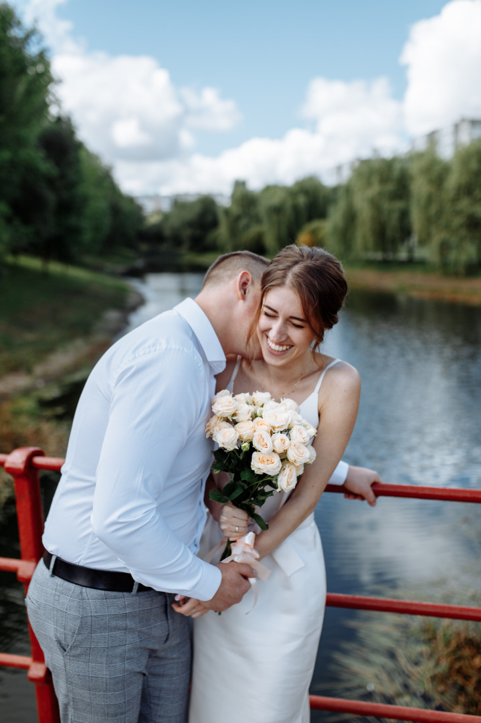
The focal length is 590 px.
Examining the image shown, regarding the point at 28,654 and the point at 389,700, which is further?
the point at 28,654

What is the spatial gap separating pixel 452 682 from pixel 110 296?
25093 mm

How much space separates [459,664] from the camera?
432 cm

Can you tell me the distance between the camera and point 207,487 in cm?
201

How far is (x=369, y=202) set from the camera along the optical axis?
100 feet

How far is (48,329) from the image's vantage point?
17484 millimetres

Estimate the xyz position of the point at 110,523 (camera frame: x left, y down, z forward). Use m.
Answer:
(0.31, 0.39, 1.39)

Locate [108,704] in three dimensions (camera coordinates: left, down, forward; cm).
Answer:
(37, 95, 162)

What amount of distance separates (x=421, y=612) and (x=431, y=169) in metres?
27.3

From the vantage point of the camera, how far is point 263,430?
5.35 feet

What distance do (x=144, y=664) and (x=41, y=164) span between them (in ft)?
59.6

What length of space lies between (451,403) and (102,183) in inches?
1554

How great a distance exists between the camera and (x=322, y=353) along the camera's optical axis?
7.16ft

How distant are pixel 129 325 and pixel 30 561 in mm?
20339

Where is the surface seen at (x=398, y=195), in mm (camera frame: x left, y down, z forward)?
(-8281, -8684, 30734)

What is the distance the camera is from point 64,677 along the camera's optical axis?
1.63 meters

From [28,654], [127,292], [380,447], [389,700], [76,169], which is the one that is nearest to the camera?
[389,700]

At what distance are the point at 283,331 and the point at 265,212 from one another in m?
40.7

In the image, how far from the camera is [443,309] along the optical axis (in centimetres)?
2409

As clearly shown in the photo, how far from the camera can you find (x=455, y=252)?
25812 mm

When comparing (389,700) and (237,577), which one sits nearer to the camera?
(237,577)

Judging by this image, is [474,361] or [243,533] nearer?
[243,533]

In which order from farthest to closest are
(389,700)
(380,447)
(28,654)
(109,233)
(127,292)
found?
(109,233) → (127,292) → (380,447) → (28,654) → (389,700)
